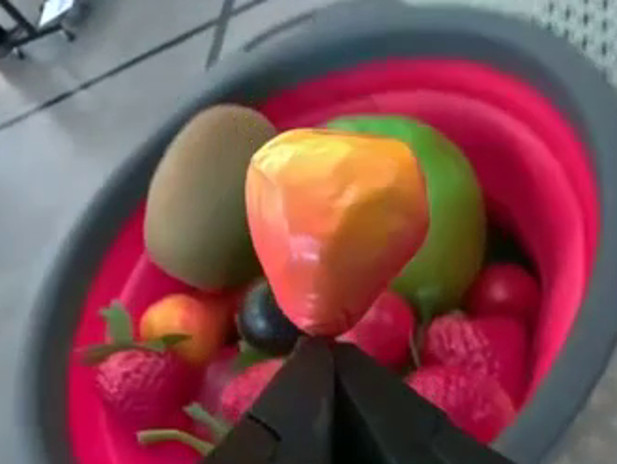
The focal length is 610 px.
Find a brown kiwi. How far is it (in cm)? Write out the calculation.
Pixel: (195, 225)
Endpoints: (195, 286), (219, 106)
Apparent size = sqrt((219 - 195)**2 + (286 - 106)**2) = 182 px
Physical size ~ 6.8 cm
Depth = focal length * physical size / apparent size = 610 * 6.8 / 182 = 22.8 cm
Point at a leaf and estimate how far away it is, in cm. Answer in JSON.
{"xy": [120, 326], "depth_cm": 20.9}
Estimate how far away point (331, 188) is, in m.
0.101
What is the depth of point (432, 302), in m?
0.176
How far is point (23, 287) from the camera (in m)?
2.341
